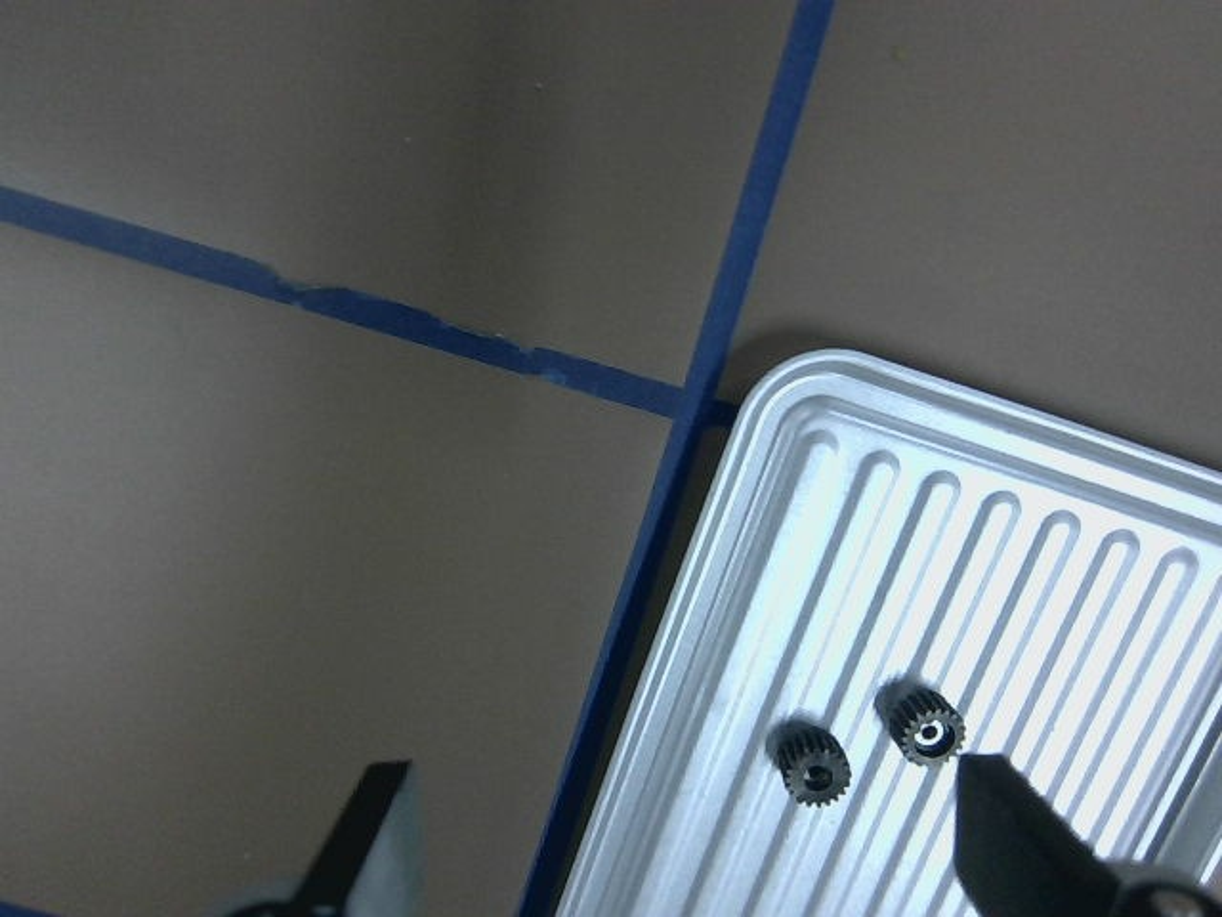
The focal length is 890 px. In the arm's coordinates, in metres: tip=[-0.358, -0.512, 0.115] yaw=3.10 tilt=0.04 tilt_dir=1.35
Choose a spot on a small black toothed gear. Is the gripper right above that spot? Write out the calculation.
Small black toothed gear: at (812, 763)
Where the gripper would land: (655, 577)
Offset right in the picture: about 0.051 m
Offset up in the picture: about -0.061 m
Picture right, in the arm's axes = (cos(yaw), sin(yaw)) = (cos(3.10), sin(3.10)) = (-0.999, 0.042)
Picture up, in the arm's axes = (-sin(yaw), cos(yaw)) = (-0.042, -0.999)
Move = offset right * picture right + offset up * picture up = 0.051 * (-0.999, 0.042) + (-0.061) * (-0.042, -0.999) = (-0.048, 0.063) m
Target = tip + move = (-0.358, -0.512) + (-0.048, 0.063) = (-0.406, -0.449) m
Length of the move = sqrt((-0.048)^2 + 0.063^2) = 0.079 m
Lined up (within 0.02 m)? 0.079 >= 0.02, so no
